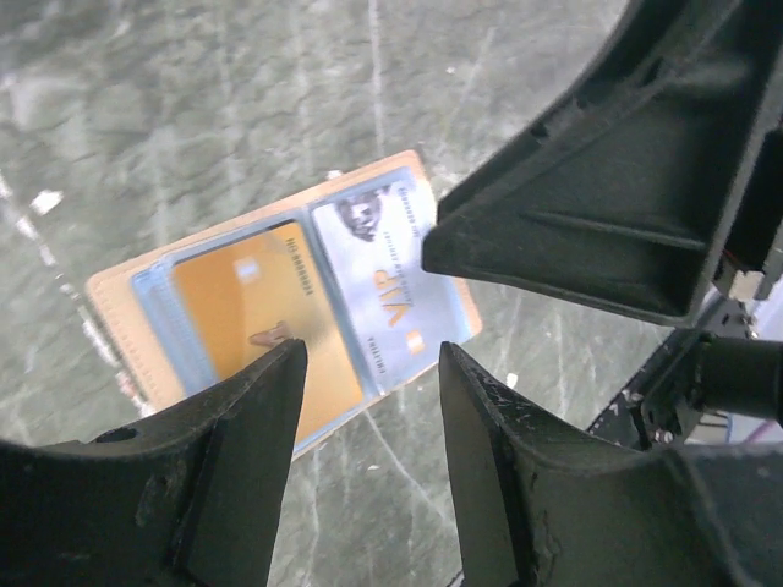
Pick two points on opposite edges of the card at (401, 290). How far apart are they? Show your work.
True size ~ 9.9 cm
Edge pixels: (362, 184), (430, 365)
Size in pixels = sqrt((430 - 362)**2 + (365 - 184)**2) = 193 px
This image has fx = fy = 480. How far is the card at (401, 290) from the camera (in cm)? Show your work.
Distance = focal length * true size / size in pixels = 480 * 9.9 / 193 = 24.6 cm
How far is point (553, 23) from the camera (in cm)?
30.9
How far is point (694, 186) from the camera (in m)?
0.122
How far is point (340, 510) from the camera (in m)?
0.225
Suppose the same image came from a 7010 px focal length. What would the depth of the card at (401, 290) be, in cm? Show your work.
Distance = focal length * true size / size in pixels = 7010 * 9.9 / 193 = 359.6 cm
